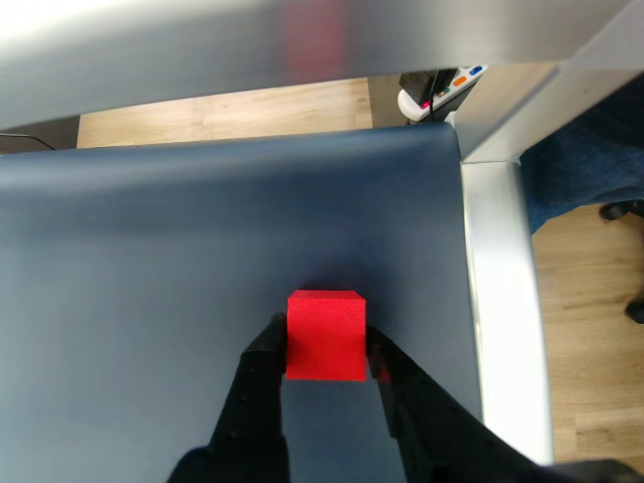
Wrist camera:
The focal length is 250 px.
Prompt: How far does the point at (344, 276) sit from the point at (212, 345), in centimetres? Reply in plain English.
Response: The vector from the point at (212, 345) to the point at (344, 276) has a length of 9.5 centimetres.

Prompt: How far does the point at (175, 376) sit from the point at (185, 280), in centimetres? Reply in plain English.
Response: The vector from the point at (185, 280) to the point at (175, 376) has a length of 6.2 centimetres.

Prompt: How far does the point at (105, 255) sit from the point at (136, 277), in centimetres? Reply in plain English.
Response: The vector from the point at (136, 277) to the point at (105, 255) has a length of 2.6 centimetres.

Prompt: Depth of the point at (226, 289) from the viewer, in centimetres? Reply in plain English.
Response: In this image, the depth of the point at (226, 289) is roughly 15.8 centimetres.

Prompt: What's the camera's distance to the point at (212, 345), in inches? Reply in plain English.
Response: Measured from the camera, the point at (212, 345) is 6.2 inches away.

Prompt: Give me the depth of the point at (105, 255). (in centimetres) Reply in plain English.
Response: The distance between the lens and the point at (105, 255) is 16.1 centimetres.

